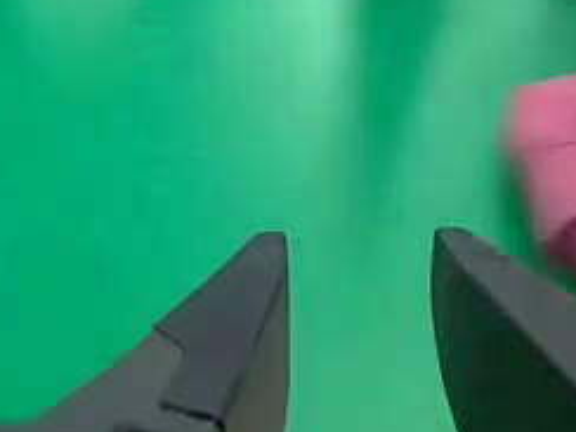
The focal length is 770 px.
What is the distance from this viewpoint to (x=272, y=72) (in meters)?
0.45

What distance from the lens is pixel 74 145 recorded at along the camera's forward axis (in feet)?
1.32

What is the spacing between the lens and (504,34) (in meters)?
0.48

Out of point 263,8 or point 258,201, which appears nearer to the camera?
point 258,201

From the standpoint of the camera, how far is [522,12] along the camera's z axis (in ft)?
1.64

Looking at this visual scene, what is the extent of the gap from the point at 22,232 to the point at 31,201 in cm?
2.0

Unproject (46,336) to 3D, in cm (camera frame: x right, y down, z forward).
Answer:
(-10.1, 5.0, 32.5)

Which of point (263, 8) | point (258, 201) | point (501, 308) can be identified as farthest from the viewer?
point (263, 8)

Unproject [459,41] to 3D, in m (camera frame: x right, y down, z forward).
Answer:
(0.107, -0.110, 0.474)

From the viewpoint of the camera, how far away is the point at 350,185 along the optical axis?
38.8 cm

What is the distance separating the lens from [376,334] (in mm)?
329

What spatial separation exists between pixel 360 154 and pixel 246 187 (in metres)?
0.06

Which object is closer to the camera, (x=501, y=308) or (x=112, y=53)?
(x=501, y=308)

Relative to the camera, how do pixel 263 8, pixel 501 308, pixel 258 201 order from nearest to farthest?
pixel 501 308 → pixel 258 201 → pixel 263 8

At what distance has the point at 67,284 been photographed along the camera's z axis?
34.2 centimetres

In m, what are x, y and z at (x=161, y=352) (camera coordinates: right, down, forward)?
(-0.012, 0.012, 0.071)

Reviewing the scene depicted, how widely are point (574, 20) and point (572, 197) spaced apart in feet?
0.67

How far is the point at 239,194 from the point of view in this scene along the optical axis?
38.1cm

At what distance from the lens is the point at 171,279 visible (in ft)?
1.13

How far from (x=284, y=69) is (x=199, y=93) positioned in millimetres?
54

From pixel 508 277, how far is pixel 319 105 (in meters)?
0.35

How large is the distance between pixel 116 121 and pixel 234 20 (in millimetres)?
118

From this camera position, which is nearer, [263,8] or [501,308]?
[501,308]
